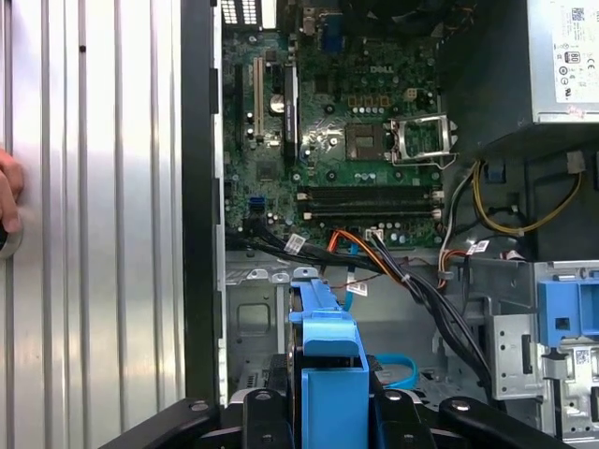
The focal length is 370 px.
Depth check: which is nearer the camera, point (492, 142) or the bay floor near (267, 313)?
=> Point (492, 142) is the nearer one.
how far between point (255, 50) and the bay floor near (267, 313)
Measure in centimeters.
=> 29.4cm or so.
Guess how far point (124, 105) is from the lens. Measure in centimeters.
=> Estimated at 41.7cm.
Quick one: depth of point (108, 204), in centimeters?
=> 41.0cm or so.
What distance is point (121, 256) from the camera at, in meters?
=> About 0.409m.
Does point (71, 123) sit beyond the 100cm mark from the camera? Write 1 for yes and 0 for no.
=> 0
